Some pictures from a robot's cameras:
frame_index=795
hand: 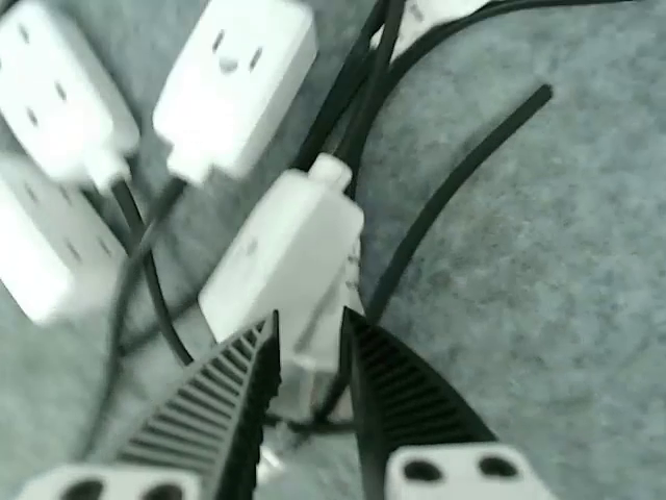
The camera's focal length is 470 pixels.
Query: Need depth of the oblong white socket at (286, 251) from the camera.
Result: About 12.2cm
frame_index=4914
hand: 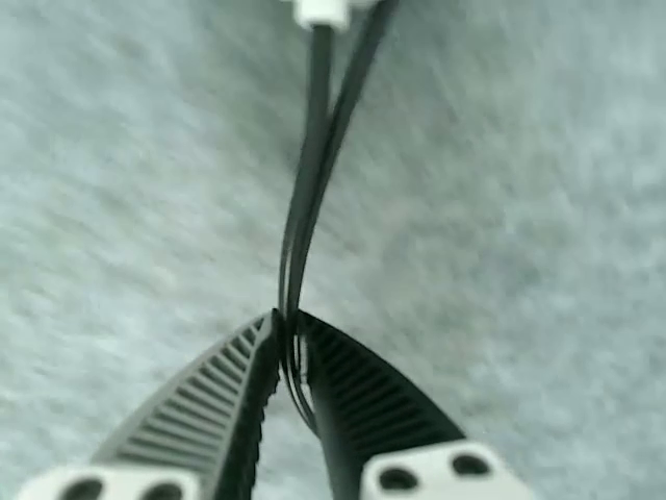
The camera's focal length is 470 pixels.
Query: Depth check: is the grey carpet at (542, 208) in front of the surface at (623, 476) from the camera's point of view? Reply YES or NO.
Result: YES
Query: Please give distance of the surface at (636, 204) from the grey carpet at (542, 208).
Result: About 3.2cm
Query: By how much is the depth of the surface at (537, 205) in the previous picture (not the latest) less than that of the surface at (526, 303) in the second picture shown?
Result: 3.3cm
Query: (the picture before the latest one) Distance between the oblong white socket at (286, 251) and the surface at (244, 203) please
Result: About 4.0cm
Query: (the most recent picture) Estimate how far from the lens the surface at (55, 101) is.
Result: About 13.9cm
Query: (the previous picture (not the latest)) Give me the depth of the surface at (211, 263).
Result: About 15.5cm
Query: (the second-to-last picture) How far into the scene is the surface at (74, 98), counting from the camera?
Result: About 14.0cm
